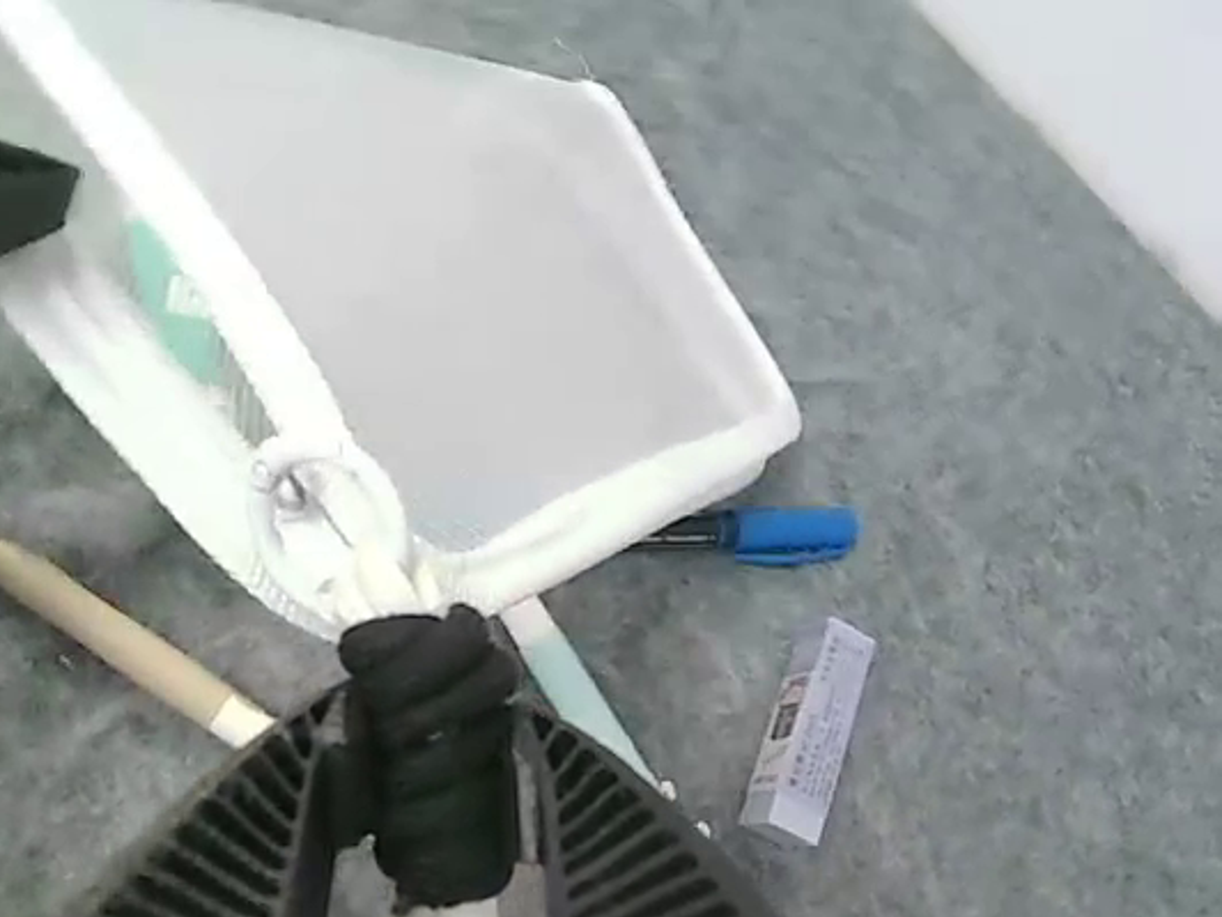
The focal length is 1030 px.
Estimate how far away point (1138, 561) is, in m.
0.337
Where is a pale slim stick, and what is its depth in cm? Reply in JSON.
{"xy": [561, 667], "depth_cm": 26.8}
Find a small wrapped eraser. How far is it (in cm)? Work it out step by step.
Location: (809, 731)
Endpoints: (776, 836), (843, 621)
Apparent span = sqrt((843 - 776)**2 + (836 - 621)**2) = 225 px
Real span ~ 6.5 cm
Distance = focal length * real span / apparent span = 1030 * 6.5 / 225 = 29.8 cm
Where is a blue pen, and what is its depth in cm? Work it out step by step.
Location: (775, 536)
Endpoints: (747, 506), (747, 564)
Apparent span = 564 - 506 = 58 px
Real span ~ 1.7 cm
Distance = focal length * real span / apparent span = 1030 * 1.7 / 58 = 30.2 cm
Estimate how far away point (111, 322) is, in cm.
16.3
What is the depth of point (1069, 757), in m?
0.306
